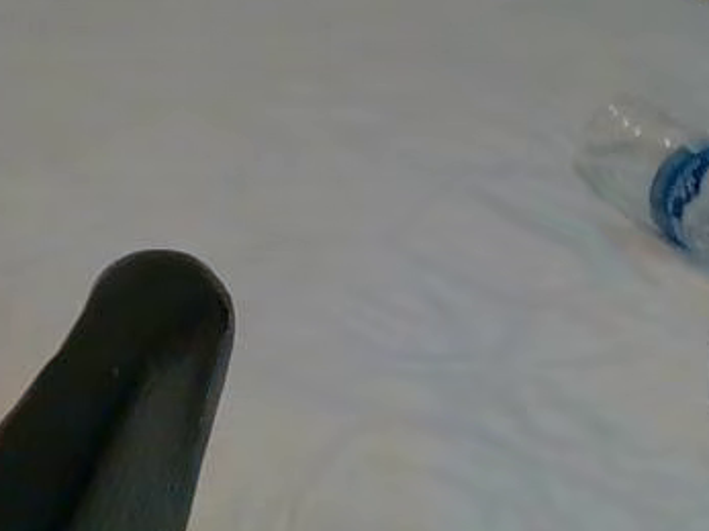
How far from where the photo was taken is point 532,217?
0.475m

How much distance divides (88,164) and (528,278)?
0.911 feet

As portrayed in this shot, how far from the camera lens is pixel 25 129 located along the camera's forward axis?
22.13 inches

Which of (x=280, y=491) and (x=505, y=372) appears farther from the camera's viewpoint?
(x=505, y=372)

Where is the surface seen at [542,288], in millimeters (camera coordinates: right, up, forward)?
(95, -12, 417)

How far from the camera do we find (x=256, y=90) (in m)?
0.626

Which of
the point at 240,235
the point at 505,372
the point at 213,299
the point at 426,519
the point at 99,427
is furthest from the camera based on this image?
the point at 240,235

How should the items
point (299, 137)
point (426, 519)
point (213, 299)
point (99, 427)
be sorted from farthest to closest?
point (299, 137)
point (426, 519)
point (213, 299)
point (99, 427)

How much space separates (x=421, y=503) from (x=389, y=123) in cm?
33.2

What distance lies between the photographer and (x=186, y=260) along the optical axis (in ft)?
0.335

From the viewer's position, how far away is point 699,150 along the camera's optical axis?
434mm

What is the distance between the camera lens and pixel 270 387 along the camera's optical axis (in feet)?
1.155

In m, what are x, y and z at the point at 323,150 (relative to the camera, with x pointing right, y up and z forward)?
(-0.019, 0.075, 0.544)

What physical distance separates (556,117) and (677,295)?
219 millimetres

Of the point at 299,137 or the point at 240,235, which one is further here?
the point at 299,137

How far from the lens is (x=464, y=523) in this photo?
0.298 meters

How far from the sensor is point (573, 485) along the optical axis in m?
0.312

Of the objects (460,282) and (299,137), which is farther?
(299,137)

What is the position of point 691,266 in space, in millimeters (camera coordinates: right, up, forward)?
(179, -1, 433)

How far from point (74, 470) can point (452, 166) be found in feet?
1.559

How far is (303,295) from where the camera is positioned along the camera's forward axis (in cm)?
40.9

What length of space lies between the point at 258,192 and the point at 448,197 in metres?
0.112

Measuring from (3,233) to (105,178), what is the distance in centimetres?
7.6
